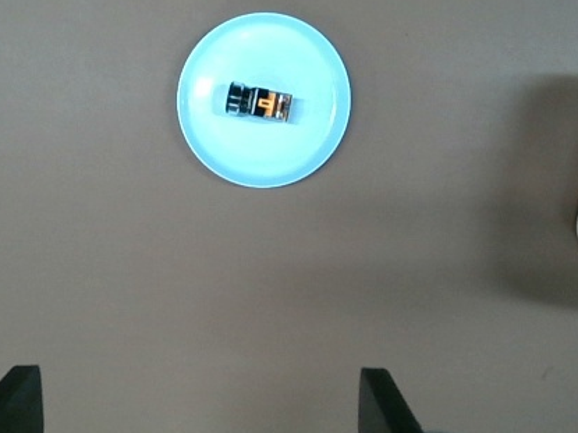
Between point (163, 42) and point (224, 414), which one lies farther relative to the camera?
point (224, 414)

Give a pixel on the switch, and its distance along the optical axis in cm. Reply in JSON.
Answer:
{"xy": [259, 103], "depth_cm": 55.5}

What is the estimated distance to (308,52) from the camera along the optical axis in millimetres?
578

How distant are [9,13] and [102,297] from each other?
336 mm

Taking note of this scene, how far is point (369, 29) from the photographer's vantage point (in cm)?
58.8

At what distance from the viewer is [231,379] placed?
639 mm

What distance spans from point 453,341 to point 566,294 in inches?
5.42

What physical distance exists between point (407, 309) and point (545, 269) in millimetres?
161

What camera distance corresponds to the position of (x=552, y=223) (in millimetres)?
636

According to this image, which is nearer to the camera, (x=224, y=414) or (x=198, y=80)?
(x=198, y=80)

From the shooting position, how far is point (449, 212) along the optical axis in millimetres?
626

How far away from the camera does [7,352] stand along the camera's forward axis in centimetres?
61.6

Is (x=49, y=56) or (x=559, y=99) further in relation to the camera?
(x=559, y=99)

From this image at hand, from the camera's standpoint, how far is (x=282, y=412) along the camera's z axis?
650 mm

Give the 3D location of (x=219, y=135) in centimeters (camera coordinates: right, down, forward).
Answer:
(-7.7, -8.9, 59.0)

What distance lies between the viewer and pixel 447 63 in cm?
60.0

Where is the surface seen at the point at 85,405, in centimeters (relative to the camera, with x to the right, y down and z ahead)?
(-24.4, 22.7, 63.3)

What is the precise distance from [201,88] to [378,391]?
1.601ft
